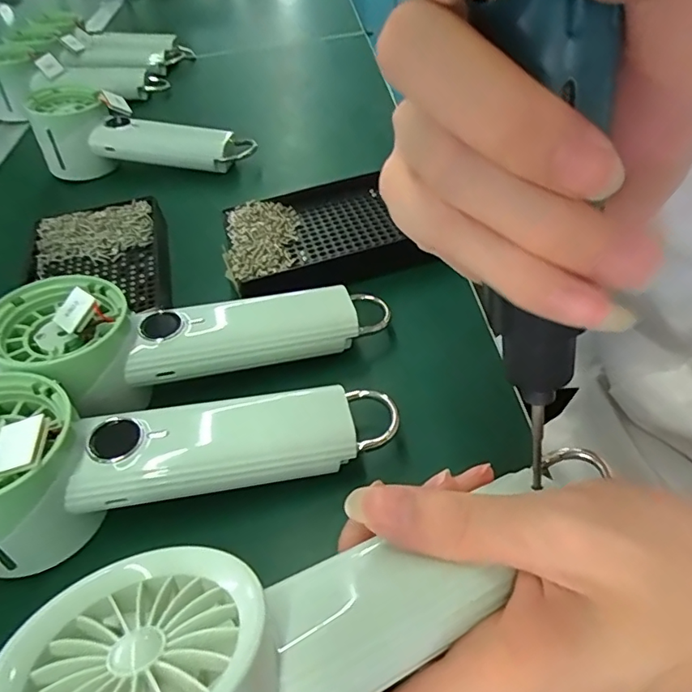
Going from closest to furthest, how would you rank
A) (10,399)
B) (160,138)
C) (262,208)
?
(10,399), (262,208), (160,138)

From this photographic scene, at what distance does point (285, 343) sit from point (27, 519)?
136mm

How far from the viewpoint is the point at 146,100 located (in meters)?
0.590

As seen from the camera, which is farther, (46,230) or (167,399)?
(46,230)

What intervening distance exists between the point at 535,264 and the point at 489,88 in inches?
1.57

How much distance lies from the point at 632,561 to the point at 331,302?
0.635 ft

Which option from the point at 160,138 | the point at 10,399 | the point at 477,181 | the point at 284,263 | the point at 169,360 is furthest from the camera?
the point at 160,138

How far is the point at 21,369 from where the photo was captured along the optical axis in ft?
0.734

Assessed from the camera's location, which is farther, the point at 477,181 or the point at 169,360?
the point at 169,360

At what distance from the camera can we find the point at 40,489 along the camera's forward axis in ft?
0.643

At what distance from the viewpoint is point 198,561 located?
152mm

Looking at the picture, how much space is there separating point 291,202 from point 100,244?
5.40 inches

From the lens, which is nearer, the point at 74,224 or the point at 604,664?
the point at 604,664

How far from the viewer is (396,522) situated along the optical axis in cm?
16.3

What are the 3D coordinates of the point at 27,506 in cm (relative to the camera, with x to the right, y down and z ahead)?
(-11.9, 6.0, 19.5)

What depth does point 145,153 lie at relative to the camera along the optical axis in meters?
0.457

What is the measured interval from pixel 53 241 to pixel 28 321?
0.448ft

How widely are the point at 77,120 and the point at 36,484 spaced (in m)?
0.354

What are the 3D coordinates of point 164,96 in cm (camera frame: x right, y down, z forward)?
(-20.6, -28.5, 59.2)

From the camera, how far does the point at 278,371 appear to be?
285mm

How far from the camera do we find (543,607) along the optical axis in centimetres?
14.4

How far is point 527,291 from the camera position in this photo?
124 millimetres

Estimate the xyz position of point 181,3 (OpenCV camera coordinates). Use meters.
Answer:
(-0.282, -0.589, 0.895)
